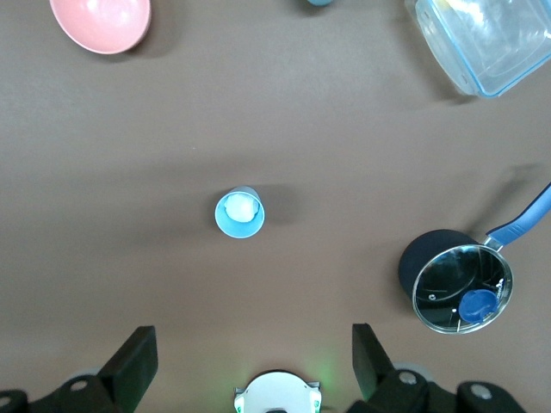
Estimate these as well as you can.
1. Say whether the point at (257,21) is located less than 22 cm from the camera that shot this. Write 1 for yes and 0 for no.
0
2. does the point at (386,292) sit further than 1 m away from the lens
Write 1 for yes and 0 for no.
0
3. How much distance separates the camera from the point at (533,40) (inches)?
19.1 in.
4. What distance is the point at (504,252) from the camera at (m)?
0.627 m.
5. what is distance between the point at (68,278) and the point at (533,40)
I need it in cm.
87.9 cm.
